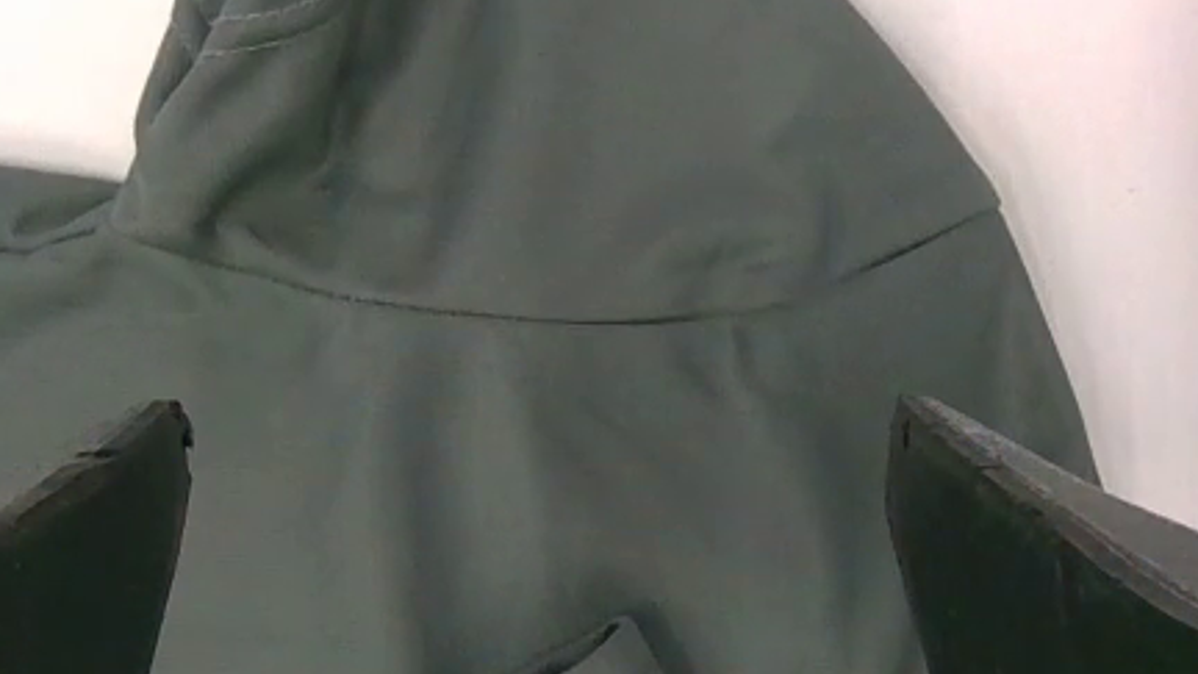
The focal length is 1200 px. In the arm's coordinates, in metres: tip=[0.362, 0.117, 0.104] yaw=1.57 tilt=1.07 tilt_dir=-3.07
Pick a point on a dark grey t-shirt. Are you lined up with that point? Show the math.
Dark grey t-shirt: at (544, 242)
Where the gripper would land if lowered straight down: (599, 456)
Gap right in the image ≈ -0.011 m
Gap up in the image ≈ 0.044 m
Image right, in the arm's axes = (cos(yaw), sin(yaw)) = (cos(1.57), sin(1.57)) = (0.001, 1.000)
Image up, in the arm's axes = (-sin(yaw), cos(yaw)) = (-1.000, 0.001)
Move = gap right · image right + gap up · image up = -0.011 · (0.001, 1.000) + 0.044 · (-1.000, 0.001) = (-0.044, -0.011) m
Target = tip + move = (0.362, 0.117) + (-0.044, -0.011) = (0.318, 0.106) m
Distance to move = √((-0.044)² + (-0.011)²) = 0.045 m
Lined up (within 0.02 m)? 0.045 ≥ 0.02, so no
